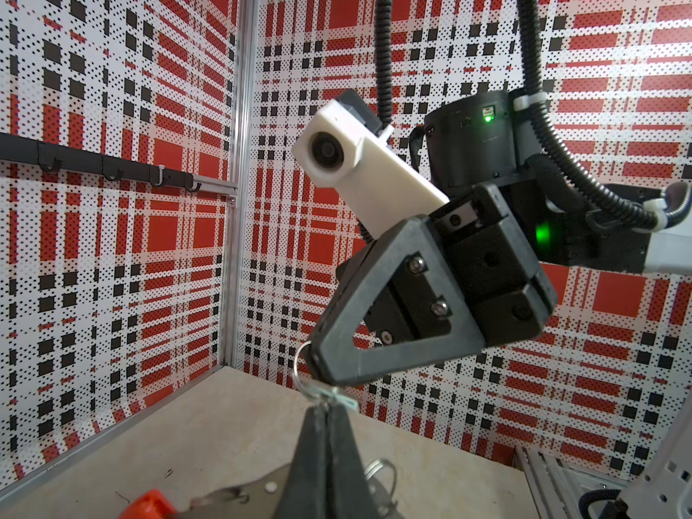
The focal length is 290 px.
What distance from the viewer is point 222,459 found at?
0.493 m

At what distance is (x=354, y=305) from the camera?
11.6 cm

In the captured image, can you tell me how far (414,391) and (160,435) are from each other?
1.747ft

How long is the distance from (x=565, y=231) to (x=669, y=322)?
1.837 feet

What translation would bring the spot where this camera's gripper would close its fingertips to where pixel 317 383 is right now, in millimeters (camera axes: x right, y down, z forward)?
(-3, -9, 9)

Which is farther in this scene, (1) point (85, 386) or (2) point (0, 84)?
(1) point (85, 386)

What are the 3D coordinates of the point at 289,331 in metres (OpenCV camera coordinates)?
(-0.154, 0.181, 0.781)

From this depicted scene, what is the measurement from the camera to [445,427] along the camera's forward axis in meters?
0.687

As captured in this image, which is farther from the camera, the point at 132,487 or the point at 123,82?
the point at 123,82

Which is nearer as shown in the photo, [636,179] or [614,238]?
[614,238]

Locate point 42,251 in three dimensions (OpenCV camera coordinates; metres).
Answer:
(-0.458, -0.011, 0.408)

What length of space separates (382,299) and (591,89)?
2.144ft

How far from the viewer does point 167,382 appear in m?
0.671

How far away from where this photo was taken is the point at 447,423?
68.5 centimetres

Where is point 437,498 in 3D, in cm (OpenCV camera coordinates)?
(14.7, 36.5, 49.3)

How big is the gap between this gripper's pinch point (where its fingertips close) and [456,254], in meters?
0.097

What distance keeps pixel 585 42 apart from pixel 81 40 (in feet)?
2.726

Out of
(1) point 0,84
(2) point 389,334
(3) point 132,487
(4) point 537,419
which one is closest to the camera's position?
(2) point 389,334

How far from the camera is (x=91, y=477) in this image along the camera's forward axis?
16.73 inches

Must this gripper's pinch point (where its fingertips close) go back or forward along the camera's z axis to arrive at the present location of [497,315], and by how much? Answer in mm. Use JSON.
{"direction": "forward", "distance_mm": 42}

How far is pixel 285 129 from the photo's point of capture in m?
0.728

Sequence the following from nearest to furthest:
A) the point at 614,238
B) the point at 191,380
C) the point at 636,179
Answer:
1. the point at 614,238
2. the point at 636,179
3. the point at 191,380

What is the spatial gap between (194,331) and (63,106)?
508mm

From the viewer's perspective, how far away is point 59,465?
444mm

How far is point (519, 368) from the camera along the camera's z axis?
63.3 cm

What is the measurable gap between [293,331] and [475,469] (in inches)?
18.67

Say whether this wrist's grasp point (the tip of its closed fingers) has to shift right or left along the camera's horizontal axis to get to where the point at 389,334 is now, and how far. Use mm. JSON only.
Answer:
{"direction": "right", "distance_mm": 30}
